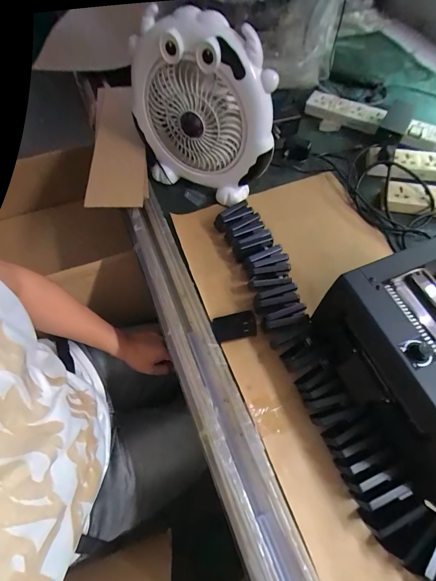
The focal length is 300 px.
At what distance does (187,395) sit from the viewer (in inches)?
16.59

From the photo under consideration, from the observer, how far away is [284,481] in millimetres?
381

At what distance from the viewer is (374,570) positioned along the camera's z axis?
339 millimetres

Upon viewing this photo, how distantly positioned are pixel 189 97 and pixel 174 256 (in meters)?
0.25

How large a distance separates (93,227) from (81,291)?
0.826ft

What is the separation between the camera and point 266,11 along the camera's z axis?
646mm

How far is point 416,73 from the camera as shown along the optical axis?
79.1 centimetres

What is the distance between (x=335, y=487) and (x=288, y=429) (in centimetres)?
8.7

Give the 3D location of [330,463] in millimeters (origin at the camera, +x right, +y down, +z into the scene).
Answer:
(149, 228, 390)

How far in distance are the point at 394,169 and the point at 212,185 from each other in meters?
0.35

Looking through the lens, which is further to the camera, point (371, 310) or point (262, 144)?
point (262, 144)

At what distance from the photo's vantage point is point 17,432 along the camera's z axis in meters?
0.28

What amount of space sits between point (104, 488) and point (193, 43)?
0.67 metres

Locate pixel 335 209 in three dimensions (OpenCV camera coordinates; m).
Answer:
(0.232, -0.159, 0.595)

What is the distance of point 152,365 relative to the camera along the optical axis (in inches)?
22.53

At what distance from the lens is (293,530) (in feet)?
1.08

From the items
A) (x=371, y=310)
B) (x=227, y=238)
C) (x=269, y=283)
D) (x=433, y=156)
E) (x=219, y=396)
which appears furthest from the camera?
(x=433, y=156)

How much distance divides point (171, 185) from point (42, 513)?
0.55 m

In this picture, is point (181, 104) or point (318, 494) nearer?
point (318, 494)

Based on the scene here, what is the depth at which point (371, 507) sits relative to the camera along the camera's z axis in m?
0.34

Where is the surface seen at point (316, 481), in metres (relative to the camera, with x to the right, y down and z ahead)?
(0.127, 0.248, 0.381)

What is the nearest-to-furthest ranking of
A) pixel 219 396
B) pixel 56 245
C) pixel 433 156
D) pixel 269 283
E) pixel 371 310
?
pixel 371 310 < pixel 219 396 < pixel 269 283 < pixel 433 156 < pixel 56 245

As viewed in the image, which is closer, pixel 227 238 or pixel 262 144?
pixel 262 144
